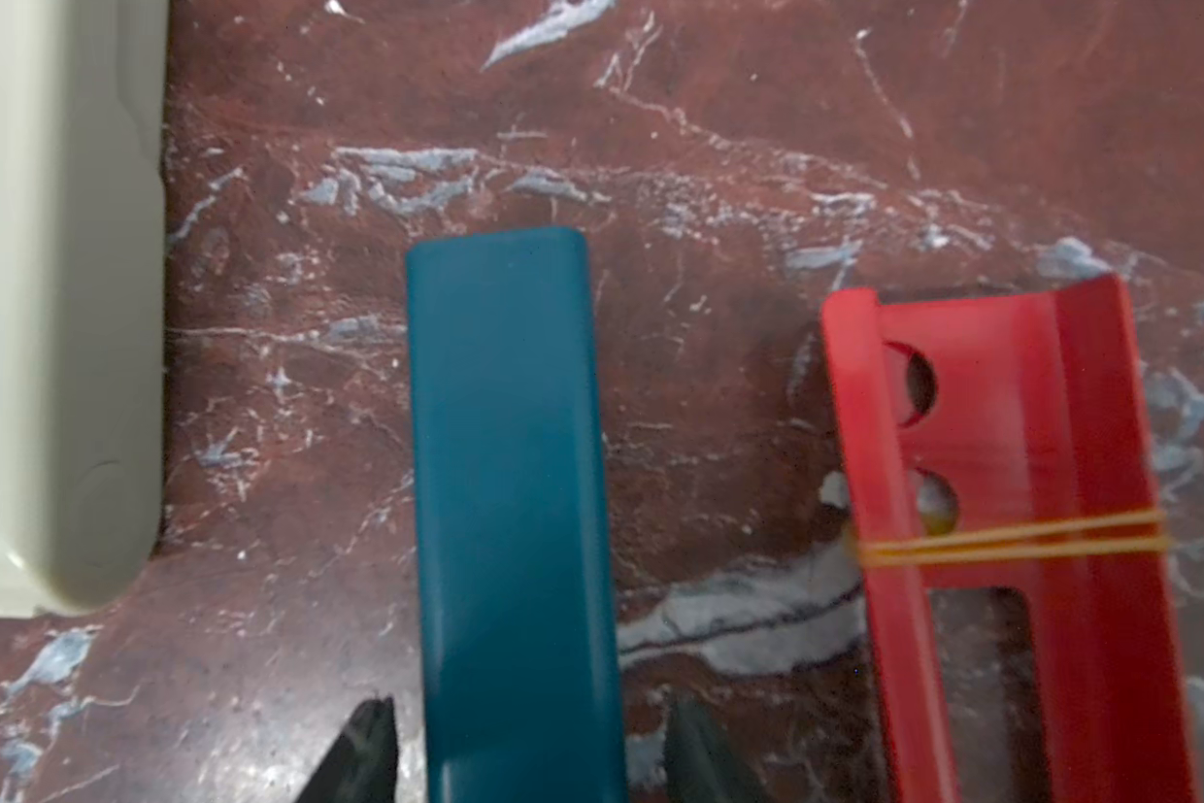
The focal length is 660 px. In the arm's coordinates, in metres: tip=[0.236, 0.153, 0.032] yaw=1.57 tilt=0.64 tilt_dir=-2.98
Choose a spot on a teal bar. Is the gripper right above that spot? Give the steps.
Teal bar: pixel (526, 767)
Going straight down, the gripper lands at: (532, 735)
Error right in the picture ≈ 0.001 m
Error up in the picture ≈ -0.001 m
Picture right, in the arm's axes = (cos(yaw), sin(yaw)) = (cos(1.57), sin(1.57)) = (0.001, 1.000)
Picture up, in the arm's axes = (-sin(yaw), cos(yaw)) = (-1.000, 0.001)
Move = error right × picture right + error up × picture up = 0.001 × (0.001, 1.000) + (-0.001) × (-1.000, 0.001) = (0.001, 0.001) m
Goal = tip + move = (0.236, 0.153) + (0.001, 0.001) = (0.237, 0.154) m
Length of the move = √(0.001² + 0.001²) = 0.001 m
Lined up (within 0.02 m)? 0.001 < 0.02, so yes
